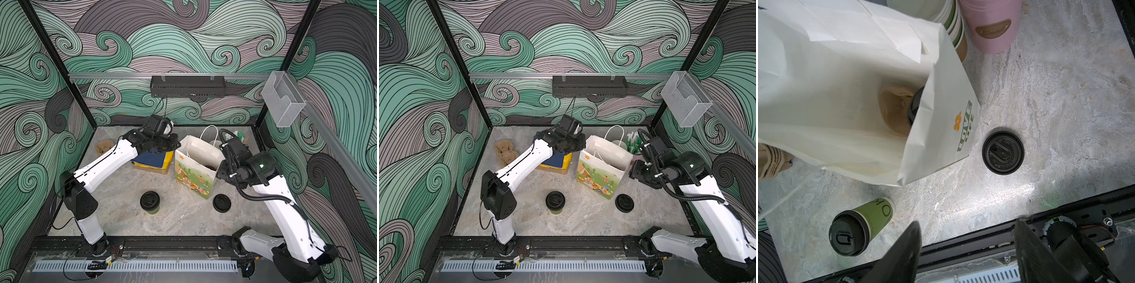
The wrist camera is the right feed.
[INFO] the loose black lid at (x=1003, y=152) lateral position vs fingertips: 80 mm right
